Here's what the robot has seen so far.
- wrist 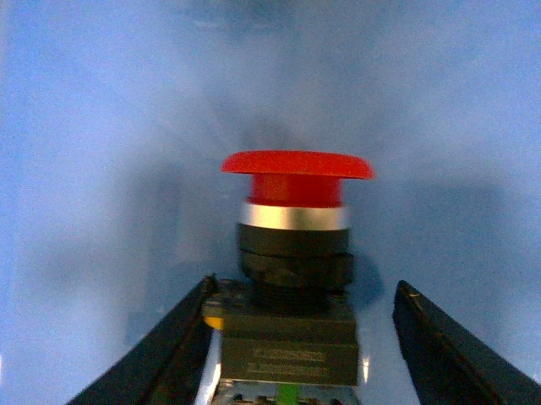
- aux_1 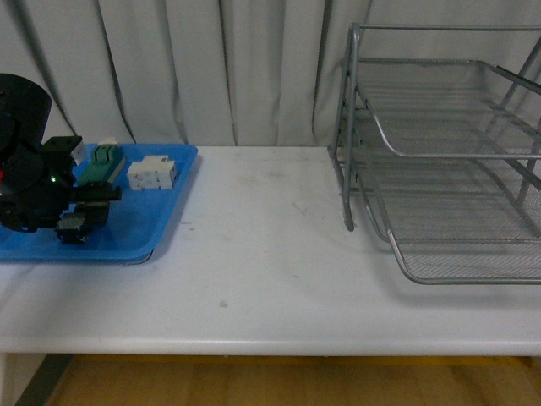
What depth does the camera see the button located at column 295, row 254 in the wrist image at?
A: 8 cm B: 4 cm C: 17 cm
A

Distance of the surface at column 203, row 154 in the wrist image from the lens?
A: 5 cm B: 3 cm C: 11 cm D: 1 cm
C

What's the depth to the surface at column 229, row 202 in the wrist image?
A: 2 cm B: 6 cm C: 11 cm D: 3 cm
C

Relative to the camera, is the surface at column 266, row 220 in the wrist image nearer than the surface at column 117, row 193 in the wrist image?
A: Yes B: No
A

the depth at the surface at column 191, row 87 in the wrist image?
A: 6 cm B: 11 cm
B

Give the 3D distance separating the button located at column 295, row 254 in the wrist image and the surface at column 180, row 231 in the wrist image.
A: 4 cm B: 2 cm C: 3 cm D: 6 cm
A

